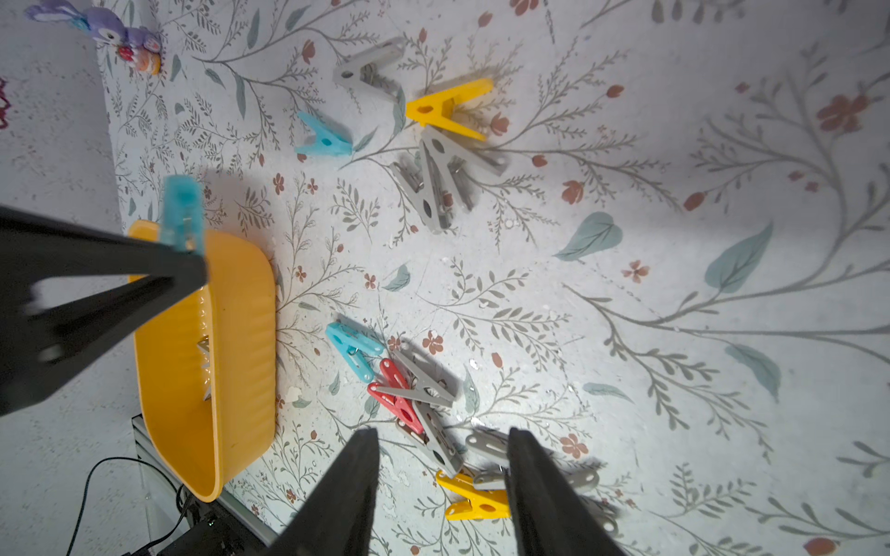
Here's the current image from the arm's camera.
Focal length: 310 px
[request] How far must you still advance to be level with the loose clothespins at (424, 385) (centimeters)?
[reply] That'd be 9.9 centimetres.
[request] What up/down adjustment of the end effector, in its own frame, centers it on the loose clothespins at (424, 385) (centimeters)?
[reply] The gripper should go 7.4 centimetres down.
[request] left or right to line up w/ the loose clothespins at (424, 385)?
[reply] Left, no doubt.
